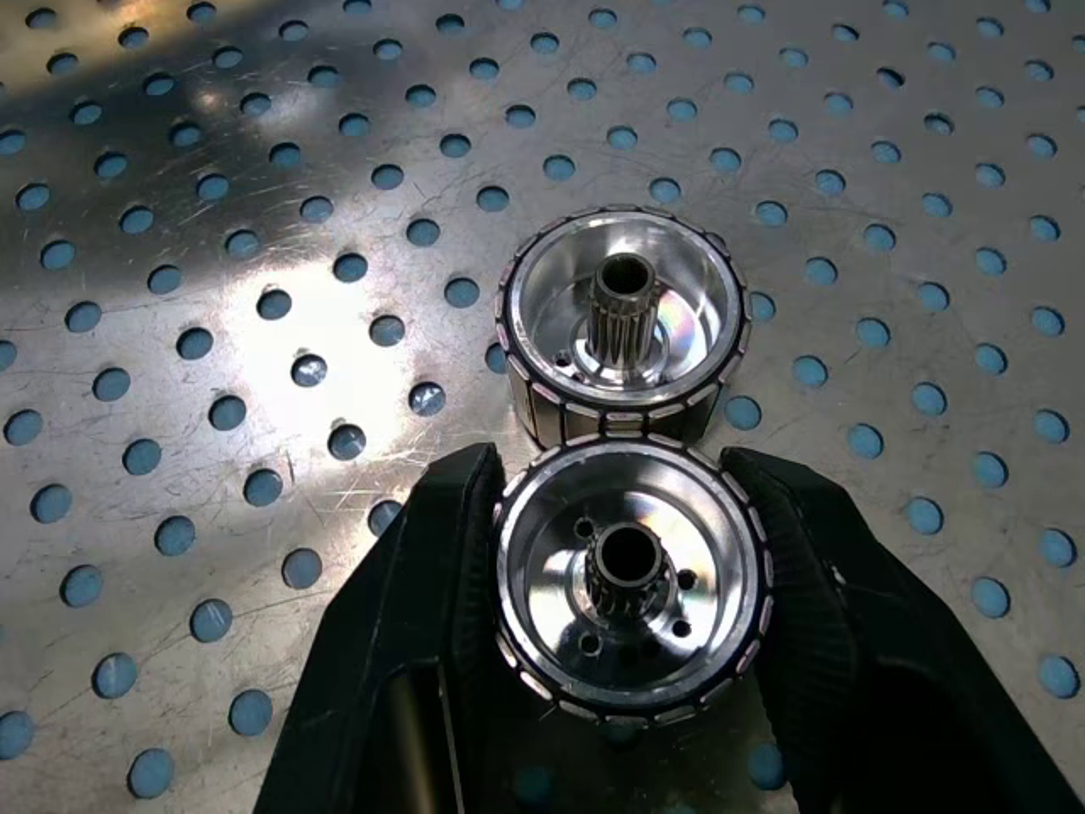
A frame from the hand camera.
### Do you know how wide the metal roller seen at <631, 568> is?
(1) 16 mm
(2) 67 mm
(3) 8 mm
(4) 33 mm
4

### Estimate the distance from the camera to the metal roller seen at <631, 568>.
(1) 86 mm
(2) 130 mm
1

